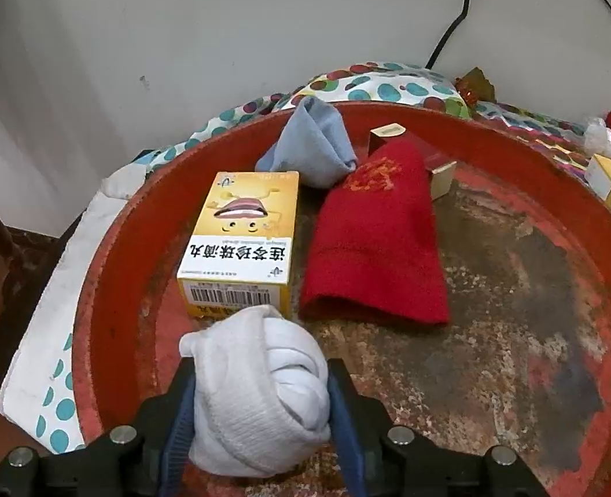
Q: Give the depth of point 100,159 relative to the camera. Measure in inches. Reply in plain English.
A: Point 100,159 lies at roughly 26.4 in from the camera.
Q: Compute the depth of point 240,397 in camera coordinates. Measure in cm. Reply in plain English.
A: In this image, the depth of point 240,397 is roughly 9.1 cm.
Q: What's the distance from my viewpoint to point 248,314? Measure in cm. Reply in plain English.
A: The range from the camera to point 248,314 is 11.7 cm.
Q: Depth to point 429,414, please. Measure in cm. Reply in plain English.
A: Point 429,414 appears at a camera distance of 13.5 cm.
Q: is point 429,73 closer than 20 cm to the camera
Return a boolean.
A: false
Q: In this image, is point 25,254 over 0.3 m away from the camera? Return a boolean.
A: true
